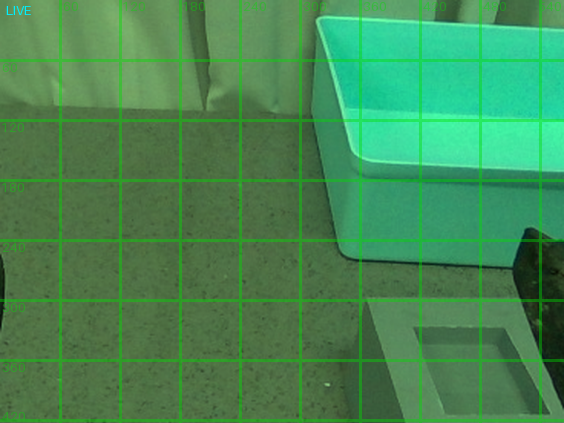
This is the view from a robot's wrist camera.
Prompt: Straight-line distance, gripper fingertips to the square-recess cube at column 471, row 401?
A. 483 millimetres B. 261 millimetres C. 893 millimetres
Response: B.

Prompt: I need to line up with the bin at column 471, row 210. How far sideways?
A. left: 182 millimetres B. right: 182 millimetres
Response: B.

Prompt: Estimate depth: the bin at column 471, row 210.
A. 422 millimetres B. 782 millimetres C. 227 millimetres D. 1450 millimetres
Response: A.

